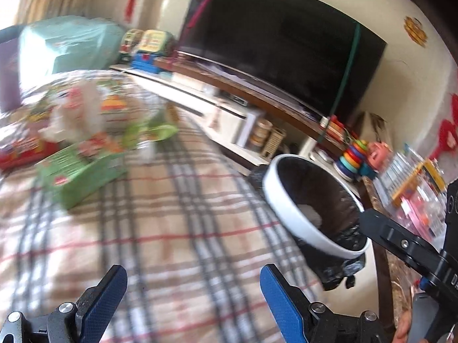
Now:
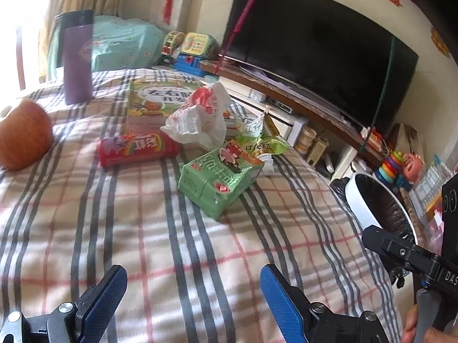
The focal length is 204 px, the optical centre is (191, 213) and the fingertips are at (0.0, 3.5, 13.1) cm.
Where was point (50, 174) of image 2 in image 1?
out of view
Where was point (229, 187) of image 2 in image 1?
[67, 179]
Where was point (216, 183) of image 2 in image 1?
[56, 177]
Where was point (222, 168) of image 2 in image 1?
[74, 161]
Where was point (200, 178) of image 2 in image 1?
[45, 174]
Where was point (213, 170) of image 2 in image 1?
[62, 164]
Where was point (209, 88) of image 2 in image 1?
[76, 86]
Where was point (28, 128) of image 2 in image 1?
out of view
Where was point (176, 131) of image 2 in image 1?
[53, 131]
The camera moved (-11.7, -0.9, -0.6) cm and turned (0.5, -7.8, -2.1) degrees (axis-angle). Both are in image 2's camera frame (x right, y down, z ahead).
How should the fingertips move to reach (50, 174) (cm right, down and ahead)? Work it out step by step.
In image 1: out of view, so can't triangulate
Depth ~ 18.3 cm
Right of the camera ~ -15.6 cm
Down from the camera ~ -4.3 cm
From the fingertips = (right, down, depth) - fingertips = (-15.6, -4.3, 18.3) - (0.0, 3.5, 13.1) = (-15.6, -7.8, 5.2) cm
If I closed now, would that point be between the fingertips? no
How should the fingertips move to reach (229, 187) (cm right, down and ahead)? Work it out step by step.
In image 1: (67, 179)
Lens distortion: too large to triangulate
Depth ~ 17.2 cm
Right of the camera = (x - centre x) * depth / focal length = (229 - 191) * 17.2 / 204 = 3.2 cm
Down from the camera = (y - centre y) * depth / focal length = (187 - 213) * 17.2 / 204 = -2.2 cm
From the fingertips = (right, down, depth) - fingertips = (3.2, -2.2, 17.2) - (0.0, 3.5, 13.1) = (3.2, -5.7, 4.1) cm
If I closed now, would that point be between the fingertips? no
